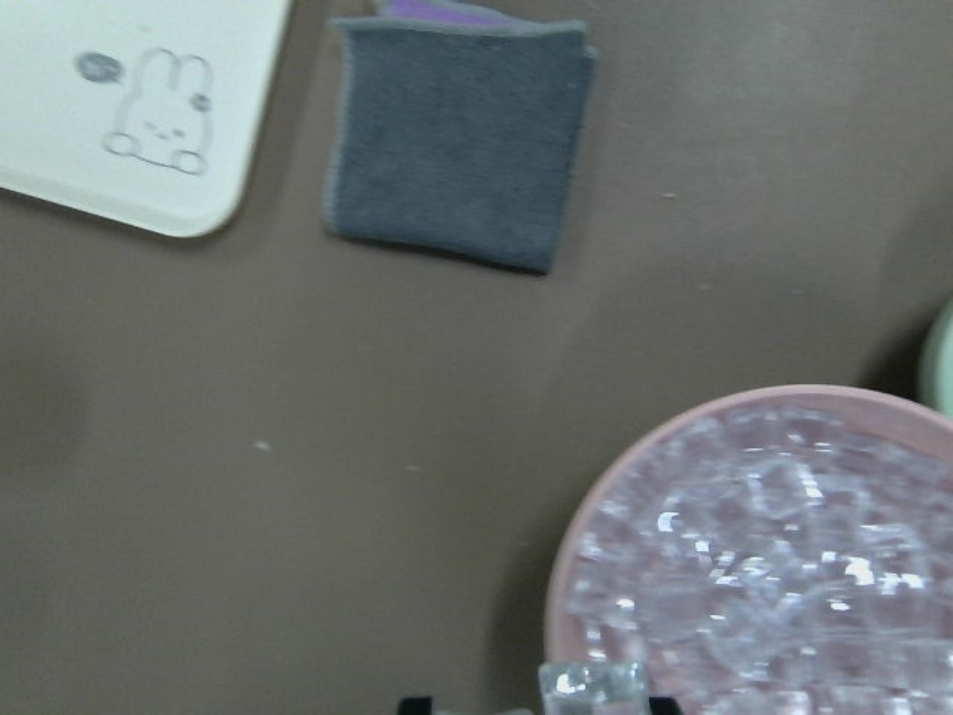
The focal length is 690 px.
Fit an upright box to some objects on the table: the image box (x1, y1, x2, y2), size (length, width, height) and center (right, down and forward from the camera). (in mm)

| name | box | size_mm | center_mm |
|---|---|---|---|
| dark gray cloth | [326, 18, 594, 273] | [129, 123, 15] | [-11, -112, 358] |

